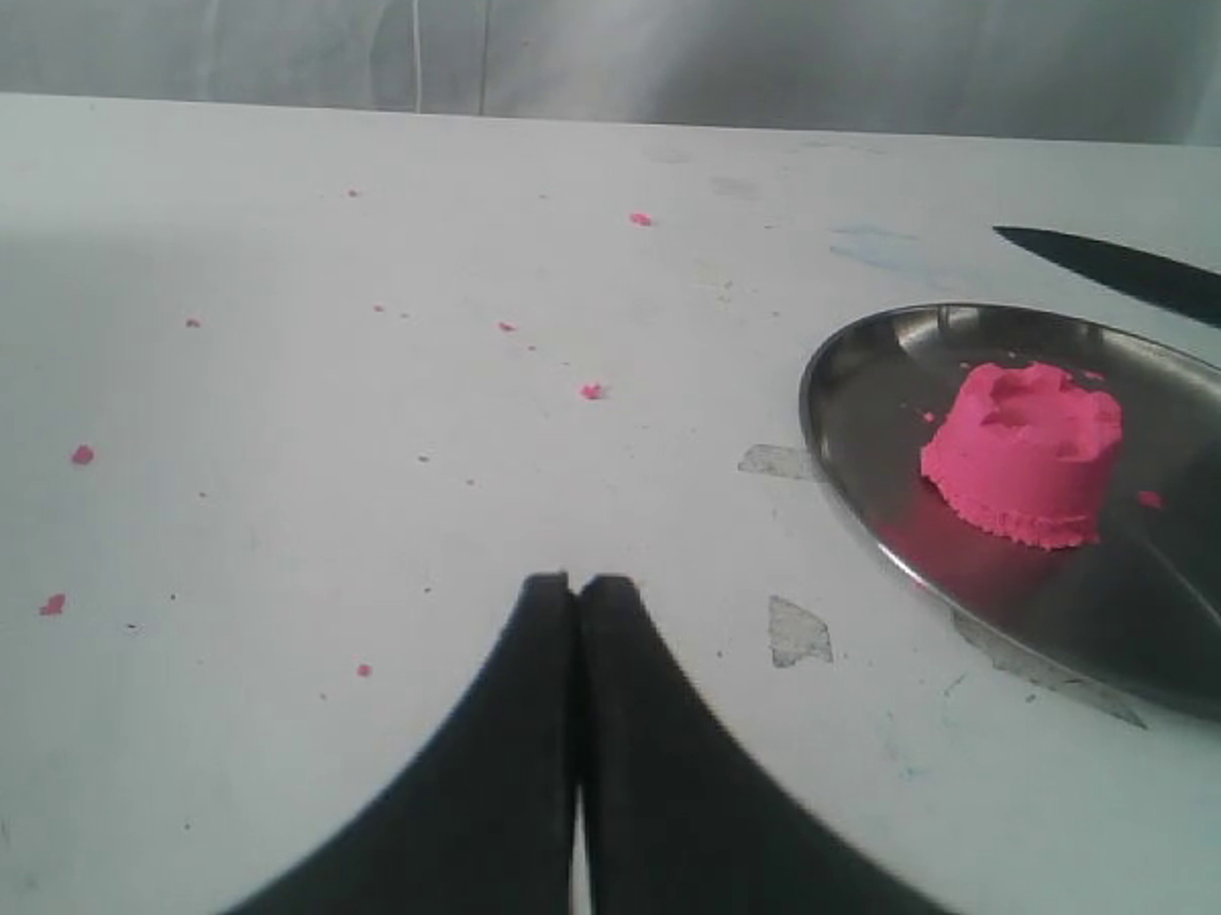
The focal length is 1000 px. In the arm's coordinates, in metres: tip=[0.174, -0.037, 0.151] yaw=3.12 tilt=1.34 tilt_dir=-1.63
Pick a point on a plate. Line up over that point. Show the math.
Plate: at (1124, 610)
Where the gripper would land: below the picture
Offset right in the picture ≈ 0.226 m
Offset up in the picture ≈ 0.177 m
Picture right, in the arm's axes = (cos(yaw), sin(yaw)) = (cos(3.12), sin(3.12)) = (-1.000, 0.022)
Picture up, in the arm's axes = (-sin(yaw), cos(yaw)) = (-0.022, -1.000)
Move = offset right * picture right + offset up * picture up = 0.226 * (-1.000, 0.022) + 0.177 * (-0.022, -1.000) = (-0.230, -0.172) m
New position = tip + move = (0.174, -0.037) + (-0.230, -0.172) = (-0.056, -0.209) m
Length of the move = sqrt((-0.230)^2 + (-0.172)^2) = 0.287 m
Lined up to begin with (within 0.02 m)? 0.287 >= 0.02, so no
